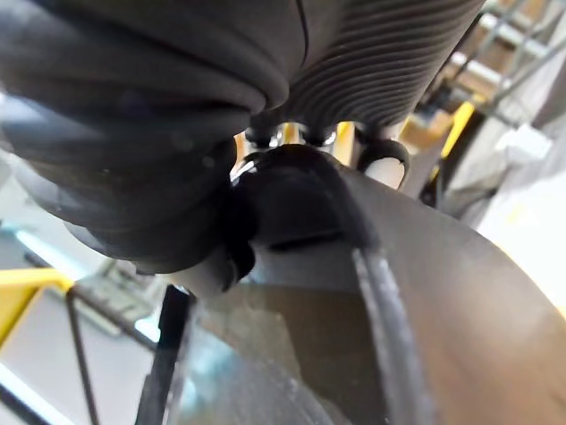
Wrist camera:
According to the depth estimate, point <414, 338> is 4.2 cm from the camera.
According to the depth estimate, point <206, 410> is 11.3 cm from the camera.
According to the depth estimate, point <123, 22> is 3.4 cm from the camera.
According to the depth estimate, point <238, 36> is 4.3 cm from the camera.
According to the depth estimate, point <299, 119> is 8.9 cm from the camera.
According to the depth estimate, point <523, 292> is 7.8 cm from the camera.
